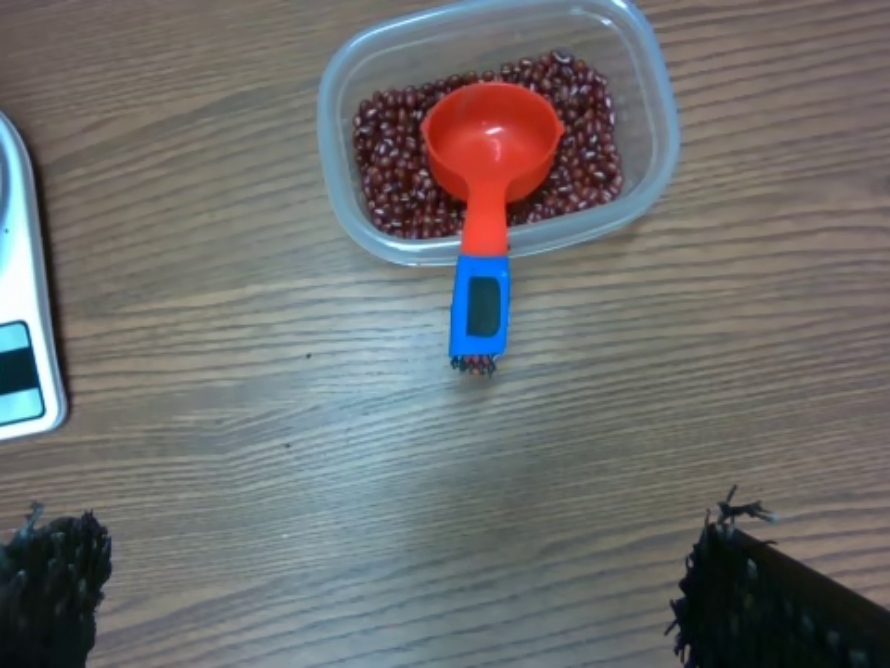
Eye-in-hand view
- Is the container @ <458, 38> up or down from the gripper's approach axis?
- up
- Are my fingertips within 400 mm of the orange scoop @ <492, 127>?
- yes
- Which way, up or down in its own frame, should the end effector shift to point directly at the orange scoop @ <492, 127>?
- up
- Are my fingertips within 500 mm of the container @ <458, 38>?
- yes
